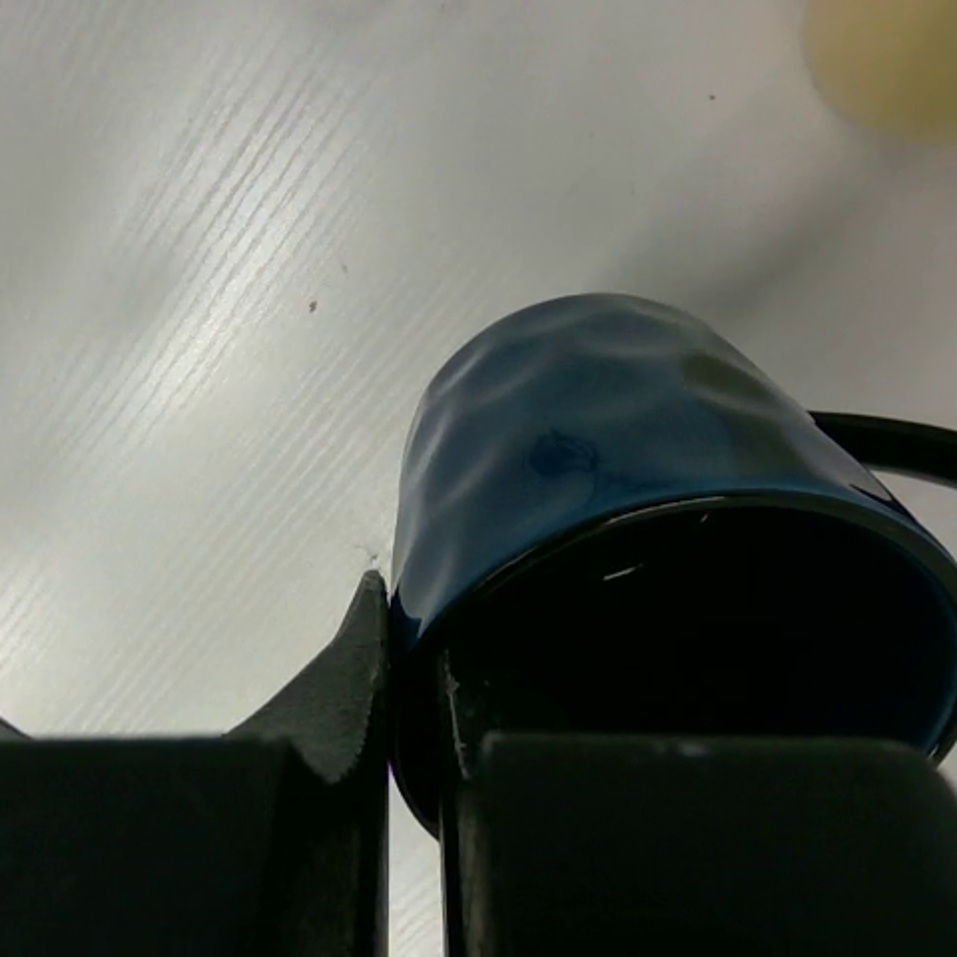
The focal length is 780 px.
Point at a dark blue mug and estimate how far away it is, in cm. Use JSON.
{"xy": [682, 587], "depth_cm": 16.3}
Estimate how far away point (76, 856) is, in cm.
3.1
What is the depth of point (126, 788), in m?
0.033
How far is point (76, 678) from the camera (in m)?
0.295
